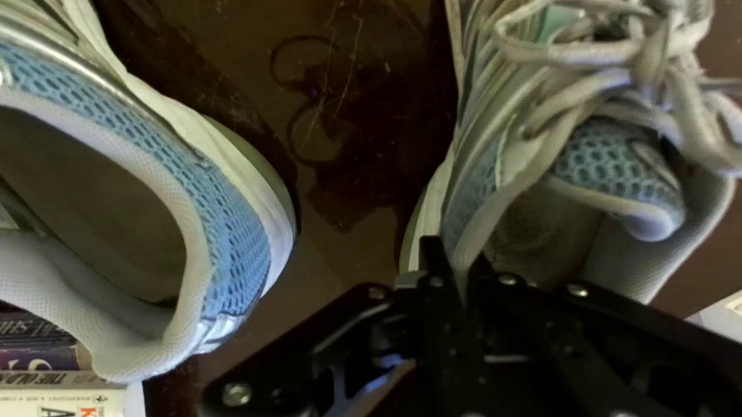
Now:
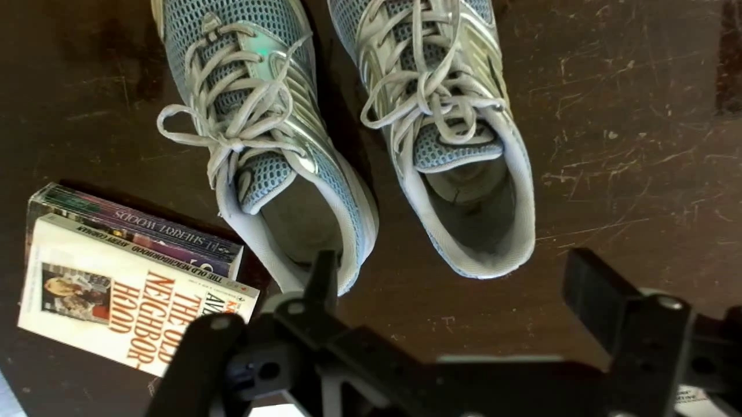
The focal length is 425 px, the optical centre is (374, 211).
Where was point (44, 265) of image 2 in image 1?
out of view
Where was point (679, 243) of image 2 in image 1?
out of view
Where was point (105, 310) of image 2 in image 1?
out of view
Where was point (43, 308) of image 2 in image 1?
out of view
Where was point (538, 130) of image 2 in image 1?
out of view
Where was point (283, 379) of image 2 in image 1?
on the gripper
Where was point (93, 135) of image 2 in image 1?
out of view
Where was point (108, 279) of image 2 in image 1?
out of view
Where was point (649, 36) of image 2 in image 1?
out of view
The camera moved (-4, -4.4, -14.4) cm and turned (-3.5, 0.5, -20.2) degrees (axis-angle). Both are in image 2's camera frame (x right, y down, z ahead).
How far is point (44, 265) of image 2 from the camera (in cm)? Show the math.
Same point in image 1: out of view, so can't triangulate
Depth: about 34.3 cm
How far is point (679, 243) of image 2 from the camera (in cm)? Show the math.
Same point in image 1: out of view, so can't triangulate
Depth: about 35.7 cm
